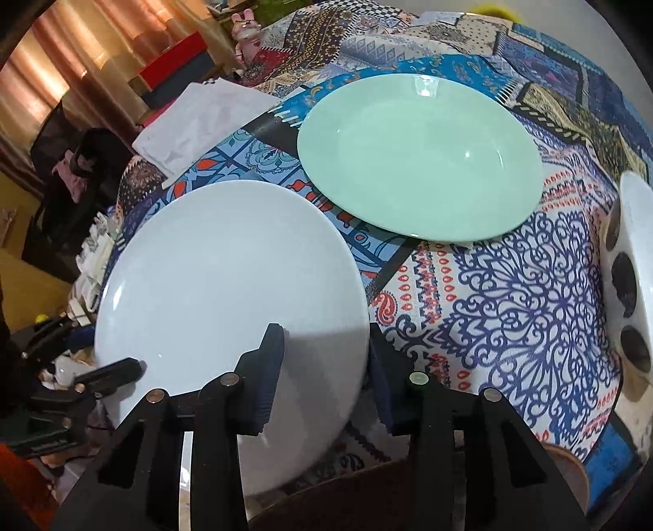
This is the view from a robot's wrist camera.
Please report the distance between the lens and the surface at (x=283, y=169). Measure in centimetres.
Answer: 17.2 centimetres.
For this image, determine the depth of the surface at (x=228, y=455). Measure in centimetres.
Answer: 4.6 centimetres.
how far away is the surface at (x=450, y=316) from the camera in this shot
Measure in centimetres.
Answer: 10.8 centimetres.
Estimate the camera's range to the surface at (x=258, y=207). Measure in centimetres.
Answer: 14.2 centimetres.
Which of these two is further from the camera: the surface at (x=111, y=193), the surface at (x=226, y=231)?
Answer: The surface at (x=111, y=193).
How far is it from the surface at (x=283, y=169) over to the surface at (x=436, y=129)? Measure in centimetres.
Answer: 12.2 centimetres.
